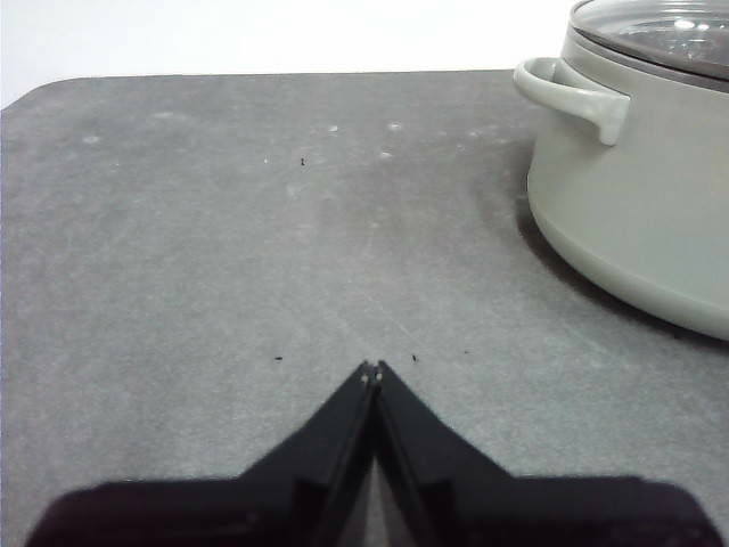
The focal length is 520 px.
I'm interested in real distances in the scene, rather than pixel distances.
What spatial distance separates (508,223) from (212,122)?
343mm

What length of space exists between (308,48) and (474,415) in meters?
0.598

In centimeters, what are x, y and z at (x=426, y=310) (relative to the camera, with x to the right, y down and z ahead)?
(3.2, 2.2, 31.1)

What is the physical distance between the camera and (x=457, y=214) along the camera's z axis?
15.77 inches

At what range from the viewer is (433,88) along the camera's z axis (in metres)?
0.643

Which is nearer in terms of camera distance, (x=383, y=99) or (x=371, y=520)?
(x=371, y=520)

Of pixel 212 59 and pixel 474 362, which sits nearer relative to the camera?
pixel 474 362

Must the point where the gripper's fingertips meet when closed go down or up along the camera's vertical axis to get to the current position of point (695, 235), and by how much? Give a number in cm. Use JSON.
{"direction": "up", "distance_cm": 4.5}

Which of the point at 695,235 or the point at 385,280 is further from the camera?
the point at 385,280

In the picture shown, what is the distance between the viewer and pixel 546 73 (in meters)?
0.295

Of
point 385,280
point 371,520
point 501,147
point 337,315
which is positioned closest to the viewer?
point 371,520

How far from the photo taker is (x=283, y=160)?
0.480 meters

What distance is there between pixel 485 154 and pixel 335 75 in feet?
0.967

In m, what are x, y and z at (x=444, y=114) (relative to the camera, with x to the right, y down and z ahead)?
(0.079, -0.177, 0.574)

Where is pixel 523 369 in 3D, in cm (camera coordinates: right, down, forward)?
(7.9, 5.0, 27.3)

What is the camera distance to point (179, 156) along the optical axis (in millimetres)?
487

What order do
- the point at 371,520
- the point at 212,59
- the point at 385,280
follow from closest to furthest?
the point at 371,520
the point at 385,280
the point at 212,59

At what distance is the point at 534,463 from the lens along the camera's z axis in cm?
22.9

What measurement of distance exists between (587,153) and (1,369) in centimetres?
33.1

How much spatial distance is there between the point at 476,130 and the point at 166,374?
39.7 centimetres

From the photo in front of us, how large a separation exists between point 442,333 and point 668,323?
131 mm

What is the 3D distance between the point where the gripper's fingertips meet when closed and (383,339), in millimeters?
159

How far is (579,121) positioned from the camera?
28.0 centimetres

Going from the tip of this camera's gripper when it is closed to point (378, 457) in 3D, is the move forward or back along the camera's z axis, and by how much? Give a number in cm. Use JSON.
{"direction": "back", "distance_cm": 2.2}

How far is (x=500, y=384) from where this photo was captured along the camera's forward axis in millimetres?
265

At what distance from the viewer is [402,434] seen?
9.1cm

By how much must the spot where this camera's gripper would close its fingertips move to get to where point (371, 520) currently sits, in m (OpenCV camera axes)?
(0.000, 0.073, 0.077)
